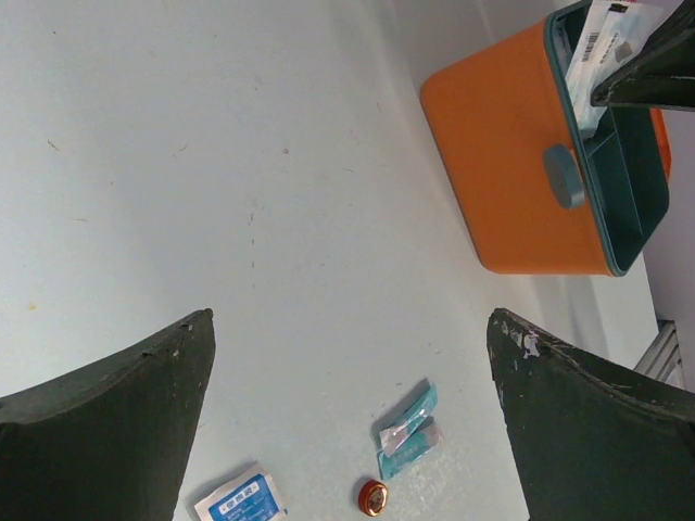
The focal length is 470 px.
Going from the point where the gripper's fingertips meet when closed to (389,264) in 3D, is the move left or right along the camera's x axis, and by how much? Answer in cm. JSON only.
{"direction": "right", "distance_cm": 3.5}

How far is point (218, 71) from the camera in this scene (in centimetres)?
30.9

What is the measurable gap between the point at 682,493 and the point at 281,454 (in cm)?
29.8

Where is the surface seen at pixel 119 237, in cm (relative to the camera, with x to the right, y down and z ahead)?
(-13.0, -1.3, 26.8)

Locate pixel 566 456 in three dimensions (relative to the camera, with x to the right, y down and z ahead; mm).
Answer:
(44, 40, 93)

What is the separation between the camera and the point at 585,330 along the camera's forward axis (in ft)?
2.002

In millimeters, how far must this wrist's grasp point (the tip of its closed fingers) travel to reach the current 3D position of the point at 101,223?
183

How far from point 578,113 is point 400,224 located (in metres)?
0.168

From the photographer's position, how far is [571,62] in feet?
1.127

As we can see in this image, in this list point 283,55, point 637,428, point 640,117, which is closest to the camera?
point 637,428

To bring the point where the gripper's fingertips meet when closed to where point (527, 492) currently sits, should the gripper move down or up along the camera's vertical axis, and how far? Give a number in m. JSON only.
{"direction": "down", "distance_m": 0.039}

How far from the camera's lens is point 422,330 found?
1.372 ft

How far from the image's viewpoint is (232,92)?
0.315 m

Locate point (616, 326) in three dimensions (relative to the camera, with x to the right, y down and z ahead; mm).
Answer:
(392, 96, 671)

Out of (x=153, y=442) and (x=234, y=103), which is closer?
(x=153, y=442)

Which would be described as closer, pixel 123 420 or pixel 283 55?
pixel 123 420

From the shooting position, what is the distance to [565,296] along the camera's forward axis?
57.8cm

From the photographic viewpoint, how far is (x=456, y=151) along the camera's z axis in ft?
1.386

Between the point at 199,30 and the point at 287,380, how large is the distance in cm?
24.1

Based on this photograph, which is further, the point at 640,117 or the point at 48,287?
the point at 640,117

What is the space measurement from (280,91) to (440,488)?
14.43 inches

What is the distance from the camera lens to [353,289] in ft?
1.216

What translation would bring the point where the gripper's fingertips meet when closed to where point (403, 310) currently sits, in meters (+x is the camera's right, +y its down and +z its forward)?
(0.048, 0.024, 0.254)

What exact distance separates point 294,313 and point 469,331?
0.665 feet

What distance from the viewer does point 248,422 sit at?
0.311 m

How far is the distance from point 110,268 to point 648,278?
33.63 inches

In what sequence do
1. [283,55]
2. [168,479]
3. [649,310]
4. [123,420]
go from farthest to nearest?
1. [649,310]
2. [283,55]
3. [168,479]
4. [123,420]
